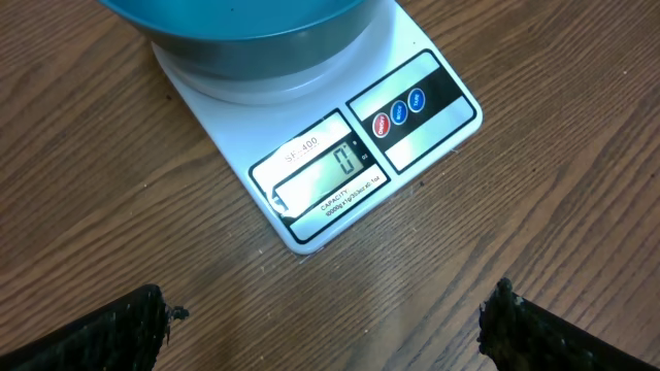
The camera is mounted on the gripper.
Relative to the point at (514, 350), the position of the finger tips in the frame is higher.
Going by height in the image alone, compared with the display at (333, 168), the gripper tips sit lower.
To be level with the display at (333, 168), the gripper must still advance 5 in.
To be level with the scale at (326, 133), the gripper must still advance 5 in.
